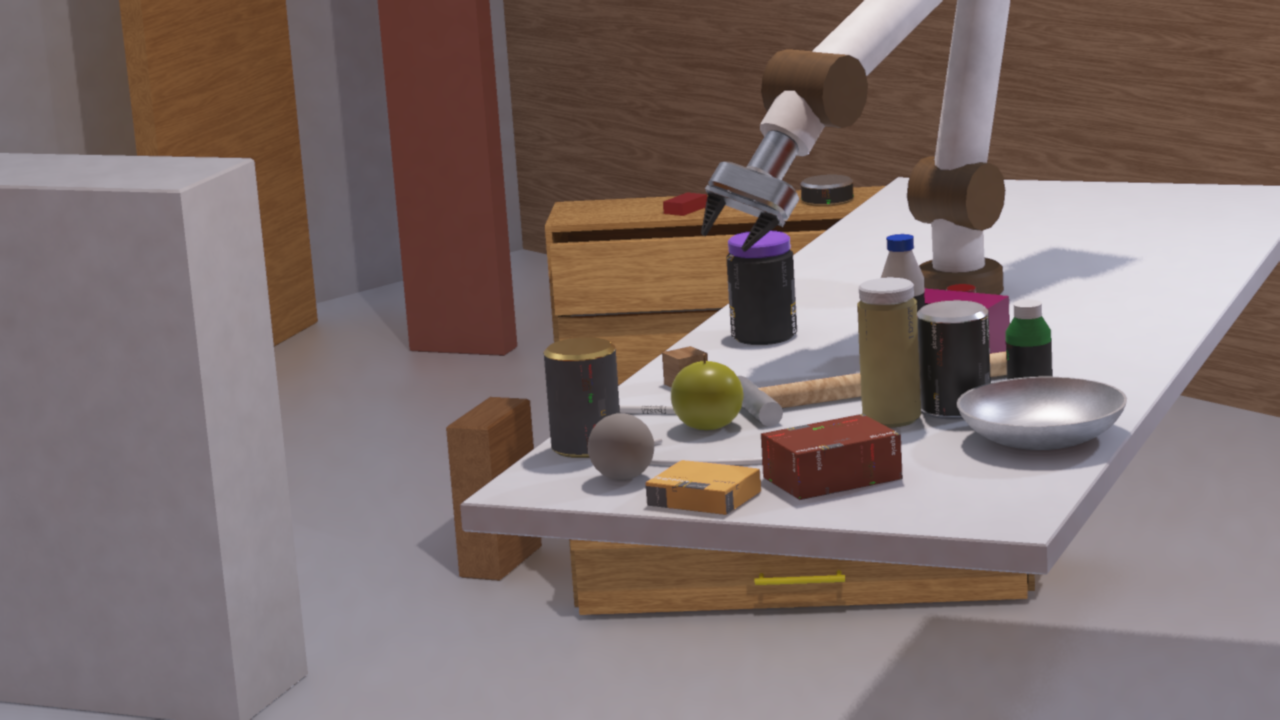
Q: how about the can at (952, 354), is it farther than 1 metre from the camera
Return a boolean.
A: True
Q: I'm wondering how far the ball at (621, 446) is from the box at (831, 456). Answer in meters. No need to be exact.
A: 0.2 metres.
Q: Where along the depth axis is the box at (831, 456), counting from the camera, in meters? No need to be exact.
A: 2.8 metres.
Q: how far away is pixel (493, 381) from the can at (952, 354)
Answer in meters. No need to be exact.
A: 3.3 metres.
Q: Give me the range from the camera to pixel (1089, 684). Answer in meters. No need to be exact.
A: 4.4 metres.
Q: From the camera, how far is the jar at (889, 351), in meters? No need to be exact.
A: 3.0 metres.
